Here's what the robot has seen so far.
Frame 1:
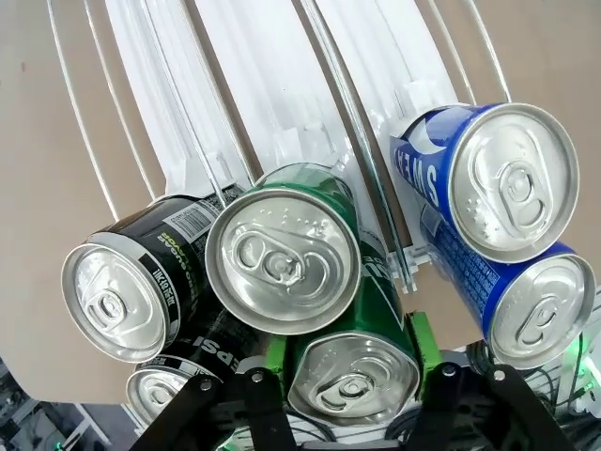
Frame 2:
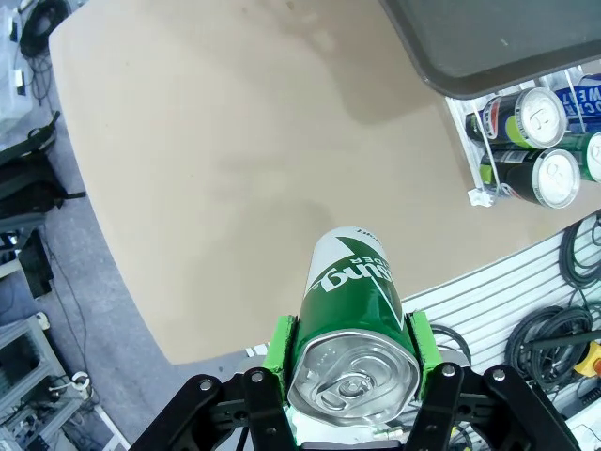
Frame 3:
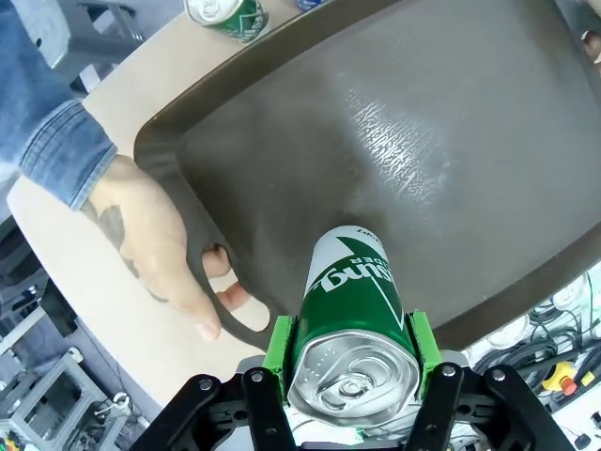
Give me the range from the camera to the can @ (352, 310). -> 4.7 in from the camera.
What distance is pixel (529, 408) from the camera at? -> 2.9 in.
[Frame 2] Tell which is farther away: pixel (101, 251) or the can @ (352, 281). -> pixel (101, 251)
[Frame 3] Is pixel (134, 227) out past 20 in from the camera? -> No
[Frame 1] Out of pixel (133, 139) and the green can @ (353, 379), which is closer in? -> I'd say the green can @ (353, 379).
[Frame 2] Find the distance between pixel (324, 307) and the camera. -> 5.1 in from the camera.
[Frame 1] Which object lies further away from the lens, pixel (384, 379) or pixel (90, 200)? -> Pixel (90, 200) sits farther back.
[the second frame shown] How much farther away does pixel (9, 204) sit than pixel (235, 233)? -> It's 26.8 in deeper.
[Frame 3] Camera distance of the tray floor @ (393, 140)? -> Looks like 10.0 in.
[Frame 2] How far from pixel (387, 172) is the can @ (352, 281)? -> The distance is about 11.2 in.
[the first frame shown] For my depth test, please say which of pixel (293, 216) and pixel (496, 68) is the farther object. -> Pixel (496, 68) is the more distant one.
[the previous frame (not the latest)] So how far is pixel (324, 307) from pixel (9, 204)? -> About 63.9 in, straight-line.
